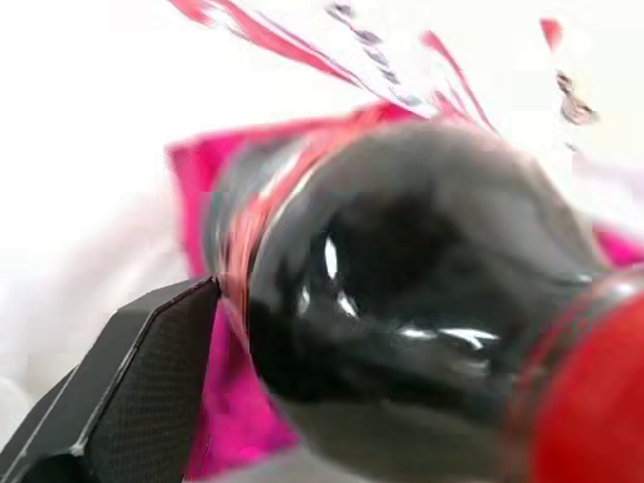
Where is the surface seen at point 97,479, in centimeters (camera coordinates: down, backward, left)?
(2.9, -6.1, 2.7)

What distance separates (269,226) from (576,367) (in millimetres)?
52

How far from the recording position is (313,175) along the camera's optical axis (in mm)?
82

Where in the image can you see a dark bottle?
[414, 315]

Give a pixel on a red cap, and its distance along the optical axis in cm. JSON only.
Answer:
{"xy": [640, 429], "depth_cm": 5.2}

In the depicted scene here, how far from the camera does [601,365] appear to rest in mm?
61

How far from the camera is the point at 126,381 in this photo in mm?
67

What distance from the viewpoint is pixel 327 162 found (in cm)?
8.1

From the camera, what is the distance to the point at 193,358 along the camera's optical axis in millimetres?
88

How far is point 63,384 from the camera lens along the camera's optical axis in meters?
0.068

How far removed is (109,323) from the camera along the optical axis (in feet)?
0.249

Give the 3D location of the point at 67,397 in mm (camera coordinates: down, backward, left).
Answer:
(20, -65, 33)

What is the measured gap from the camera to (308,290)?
0.074 meters
